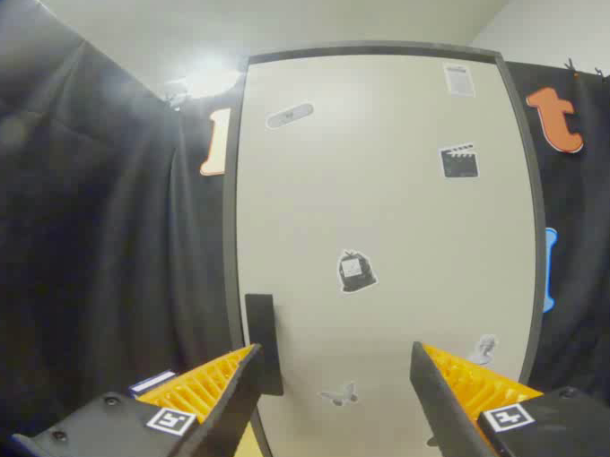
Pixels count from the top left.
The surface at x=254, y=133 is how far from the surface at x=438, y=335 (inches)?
10in
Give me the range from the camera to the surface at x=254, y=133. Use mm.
241mm
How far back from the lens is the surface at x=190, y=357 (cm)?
94cm
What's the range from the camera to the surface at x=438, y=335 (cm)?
20cm
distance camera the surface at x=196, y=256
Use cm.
99cm
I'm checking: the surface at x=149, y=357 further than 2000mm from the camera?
no
